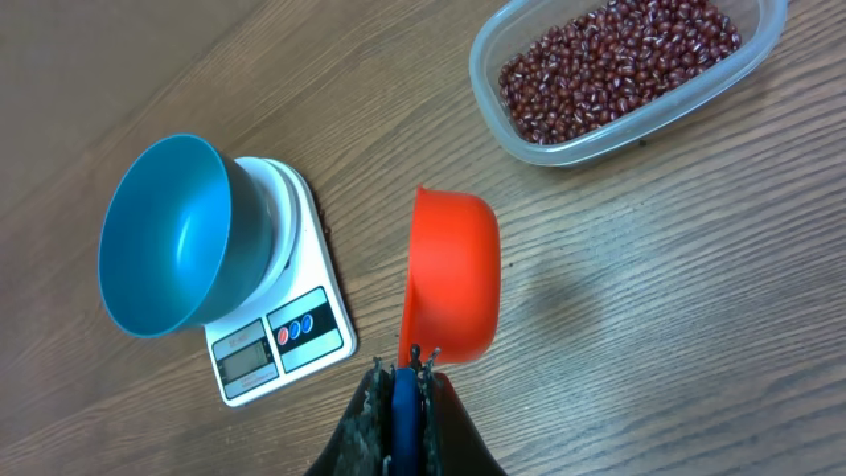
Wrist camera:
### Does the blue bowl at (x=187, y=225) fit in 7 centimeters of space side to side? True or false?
False

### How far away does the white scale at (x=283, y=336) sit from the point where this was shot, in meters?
0.375 meters

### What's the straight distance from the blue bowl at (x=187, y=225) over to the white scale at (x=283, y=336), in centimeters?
15.5 centimeters

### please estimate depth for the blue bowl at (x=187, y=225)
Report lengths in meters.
0.422 meters

